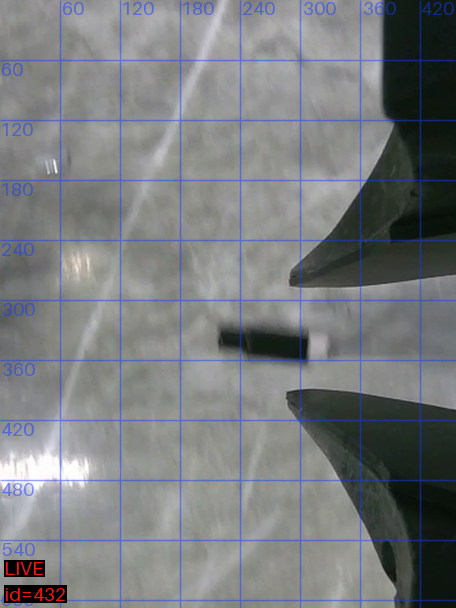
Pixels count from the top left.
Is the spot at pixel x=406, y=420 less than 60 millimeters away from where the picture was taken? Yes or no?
no
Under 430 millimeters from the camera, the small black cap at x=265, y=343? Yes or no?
yes
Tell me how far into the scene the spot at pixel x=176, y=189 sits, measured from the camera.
193 millimeters
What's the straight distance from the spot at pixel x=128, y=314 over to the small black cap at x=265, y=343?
54 millimeters
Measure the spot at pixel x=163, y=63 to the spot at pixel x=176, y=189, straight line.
50 millimeters
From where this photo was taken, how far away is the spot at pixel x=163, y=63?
195 millimeters
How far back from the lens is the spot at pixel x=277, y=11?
201 millimeters
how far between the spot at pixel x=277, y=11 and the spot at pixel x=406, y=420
173 millimeters
